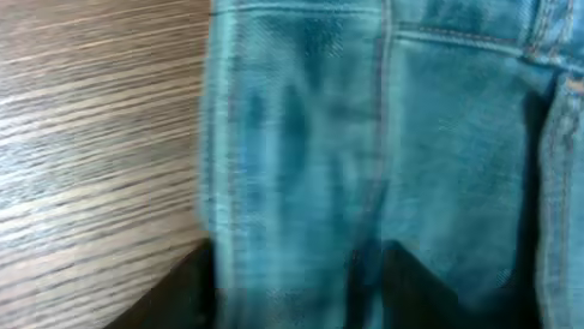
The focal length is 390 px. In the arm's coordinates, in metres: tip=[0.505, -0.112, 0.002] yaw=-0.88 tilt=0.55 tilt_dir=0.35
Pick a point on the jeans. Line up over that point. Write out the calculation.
Jeans: at (444, 108)
Where the gripper would land: (301, 259)
Error right in the picture ≈ 0.040 m
Error up in the picture ≈ 0.039 m
Picture right, in the arm's axes = (cos(yaw), sin(yaw)) = (cos(-0.88), sin(-0.88)) = (0.637, -0.771)
Picture up, in the arm's axes = (-sin(yaw), cos(yaw)) = (0.771, 0.637)
Move = error right × picture right + error up × picture up = 0.040 × (0.637, -0.771) + 0.039 × (0.771, 0.637) = (0.056, -0.006) m
New position = tip + move = (0.505, -0.112) + (0.056, -0.006) = (0.561, -0.118) m
Length of the move = √(0.056² + (-0.006)²) = 0.056 m
Lined up to begin with (within 0.02 m)? 0.056 ≥ 0.02, so no
